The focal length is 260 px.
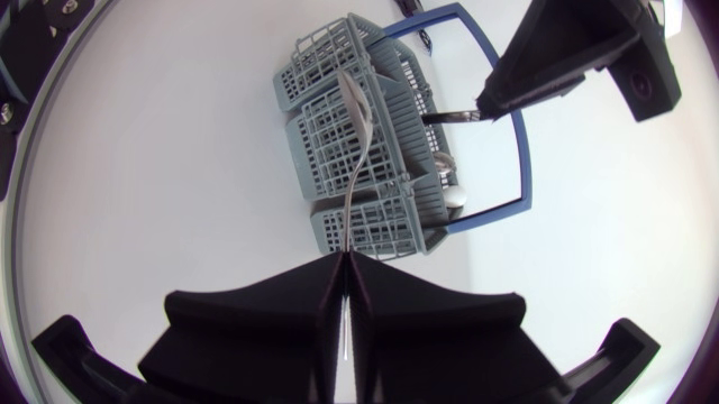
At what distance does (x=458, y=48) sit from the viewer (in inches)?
32.58

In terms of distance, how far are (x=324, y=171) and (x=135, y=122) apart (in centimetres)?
17.2

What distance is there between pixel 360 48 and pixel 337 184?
119mm

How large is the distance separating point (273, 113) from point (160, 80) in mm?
126

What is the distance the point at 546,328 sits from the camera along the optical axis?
1.599 ft

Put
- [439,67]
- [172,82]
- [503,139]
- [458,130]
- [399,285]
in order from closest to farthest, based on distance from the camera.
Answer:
1. [399,285]
2. [172,82]
3. [503,139]
4. [458,130]
5. [439,67]

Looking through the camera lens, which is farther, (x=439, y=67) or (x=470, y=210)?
(x=439, y=67)

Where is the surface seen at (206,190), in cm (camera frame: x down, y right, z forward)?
(0.1, -11.6, 18.5)

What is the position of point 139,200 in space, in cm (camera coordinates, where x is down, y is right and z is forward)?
(0.8, -15.2, 13.9)

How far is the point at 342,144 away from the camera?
0.700 ft

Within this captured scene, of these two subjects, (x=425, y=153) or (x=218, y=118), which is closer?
(x=218, y=118)

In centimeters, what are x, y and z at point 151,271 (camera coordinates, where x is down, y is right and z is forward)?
(5.9, -14.2, 13.5)

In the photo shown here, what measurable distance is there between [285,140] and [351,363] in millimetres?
273

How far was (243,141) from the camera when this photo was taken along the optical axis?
22.1 centimetres

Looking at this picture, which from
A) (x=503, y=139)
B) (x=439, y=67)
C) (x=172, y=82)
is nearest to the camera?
(x=172, y=82)

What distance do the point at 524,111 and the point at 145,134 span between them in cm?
90.2

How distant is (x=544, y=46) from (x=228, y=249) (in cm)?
24.2

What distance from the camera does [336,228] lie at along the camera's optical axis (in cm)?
24.0

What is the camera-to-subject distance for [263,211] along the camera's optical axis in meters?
0.224

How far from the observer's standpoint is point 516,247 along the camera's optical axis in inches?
24.25

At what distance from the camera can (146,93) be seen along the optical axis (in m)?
0.149

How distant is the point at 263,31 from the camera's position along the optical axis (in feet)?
0.854

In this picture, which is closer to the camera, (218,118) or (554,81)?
(554,81)
